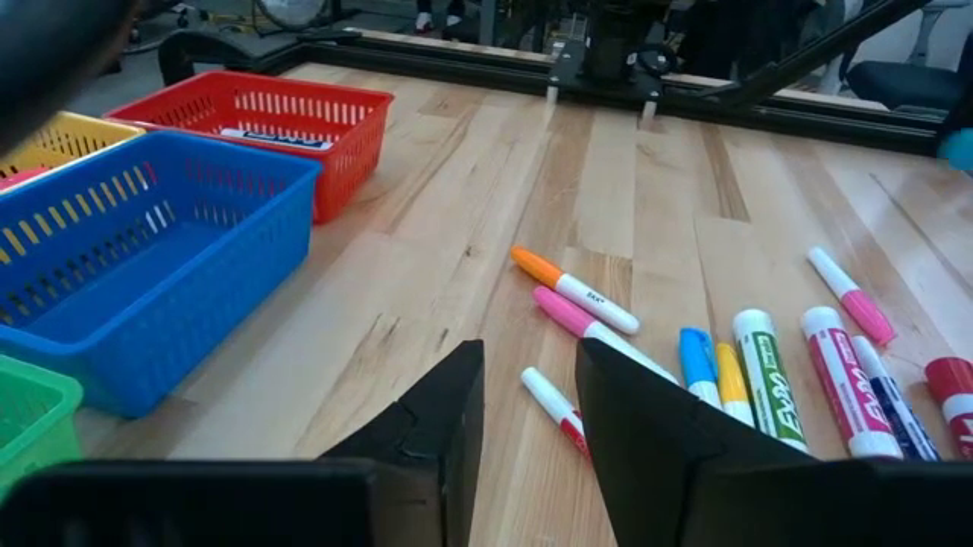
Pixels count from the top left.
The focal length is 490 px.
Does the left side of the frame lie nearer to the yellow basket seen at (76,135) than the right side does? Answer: yes
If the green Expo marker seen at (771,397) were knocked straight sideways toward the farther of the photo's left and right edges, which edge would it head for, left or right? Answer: left
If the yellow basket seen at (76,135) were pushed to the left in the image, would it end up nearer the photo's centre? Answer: no
